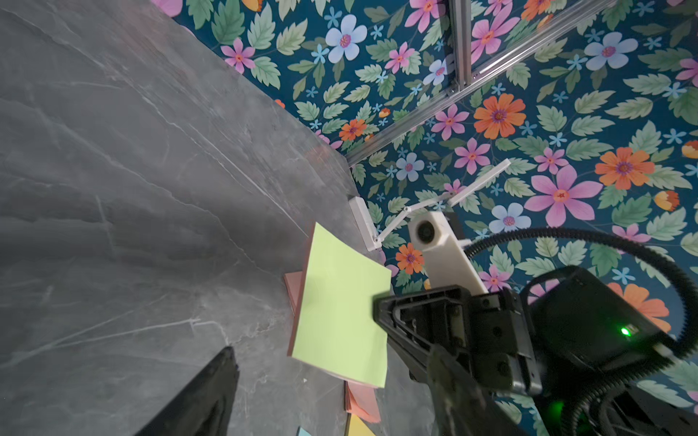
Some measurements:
How much distance separates the camera from the point at 337,318 (centimeters)?
15.1 centimeters
depth from camera for the point at 257,226
(in centimeters)
31.6 centimeters
What distance separates the point at 127,53 from the camera (centimeters)?
25.3 centimeters
